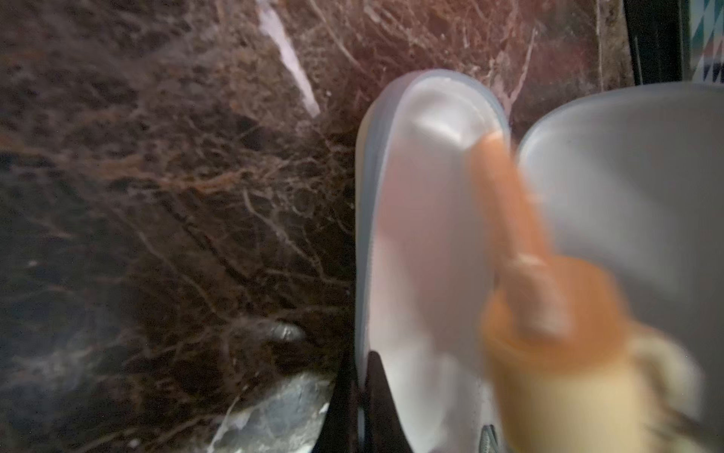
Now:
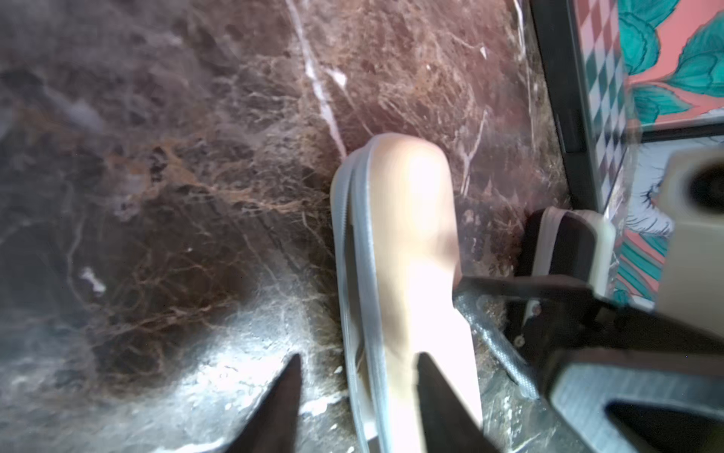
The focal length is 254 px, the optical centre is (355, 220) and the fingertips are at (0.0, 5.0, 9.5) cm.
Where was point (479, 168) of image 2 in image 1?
[526, 117]
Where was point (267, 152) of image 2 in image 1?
[165, 92]
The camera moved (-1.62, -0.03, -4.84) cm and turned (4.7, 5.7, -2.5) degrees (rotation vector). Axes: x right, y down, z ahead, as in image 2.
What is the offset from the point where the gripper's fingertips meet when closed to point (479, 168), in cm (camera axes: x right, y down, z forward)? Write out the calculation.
Same point in image 1: (526, 117)
Lens distortion: small
Corrected for the turn = (526, 117) rotated by (-4.7, -5.7, 2.5) degrees = (491, 152)
Parallax in y = 152 - 168 = -16 px
Pixels from centre = 152 - 220 = -68 px
Depth = (focal length · move down - pixels from centre · move ahead) / parallax = (254 · (-0.03) - (-68) · (-4.84)) / (-16) = (-7.62 - 329.12) / (-16) = -336.74 / (-16) = 21.0 cm
Right of the camera ≈ 10.3 cm
Down from the camera ≈ -4.0 cm
From the fingertips = (right, down, depth) - fingertips = (10.3, -4.0, 21.0) - (0.0, 5.0, 9.5) = (10.3, -9.0, 11.5) cm
Would the fingertips close on that exact spot? no
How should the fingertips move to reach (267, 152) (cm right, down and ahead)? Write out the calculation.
Same point in image 1: (165, 92)
Lens distortion: small
Corrected for the turn = (165, 92) rotated by (-4.7, -5.7, 2.5) degrees = (137, 99)
Parallax in x = 137 - 267 = -130 px
Pixels from centre = 137 - 355 = -218 px
Depth = (focal length · move right - pixels from centre · move ahead) / parallax = (254 · (-1.62) - (-218) · (-4.84)) / (-130) = (-411.48 - 1055.12) / (-130) = -1466.6 / (-130) = 11.3 cm
Right of the camera ≈ -3.9 cm
Down from the camera ≈ -2.8 cm
From the fingertips = (right, down, depth) - fingertips = (-3.9, -2.8, 11.3) - (0.0, 5.0, 9.5) = (-3.9, -7.8, 1.8) cm
Would the fingertips close on that exact spot? no
